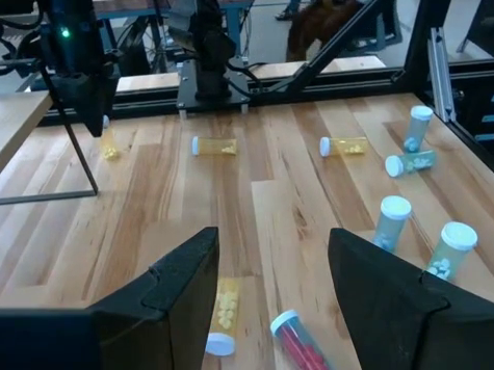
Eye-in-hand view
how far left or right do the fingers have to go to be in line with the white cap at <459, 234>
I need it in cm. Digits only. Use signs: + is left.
-16.7

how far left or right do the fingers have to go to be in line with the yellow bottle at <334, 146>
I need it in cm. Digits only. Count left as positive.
-10.7

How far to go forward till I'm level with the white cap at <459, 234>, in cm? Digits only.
15.6

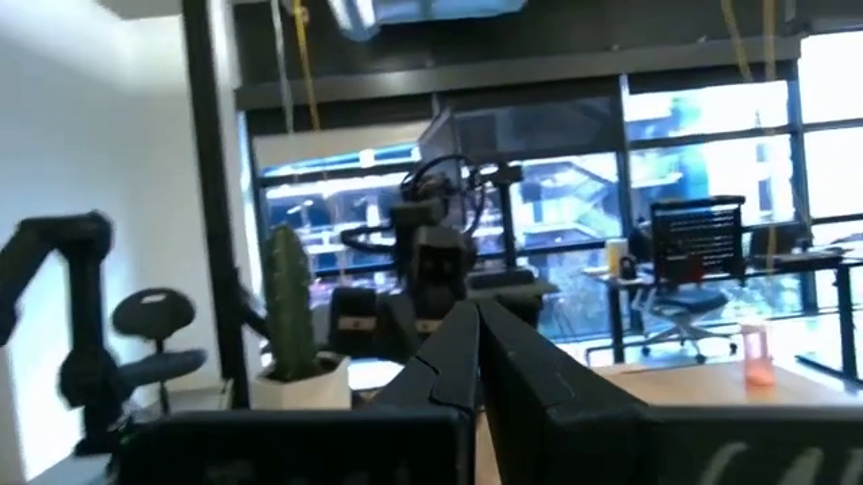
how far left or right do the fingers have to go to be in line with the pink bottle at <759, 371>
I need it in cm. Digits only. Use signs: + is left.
-30.0

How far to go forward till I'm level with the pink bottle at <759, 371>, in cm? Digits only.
25.8

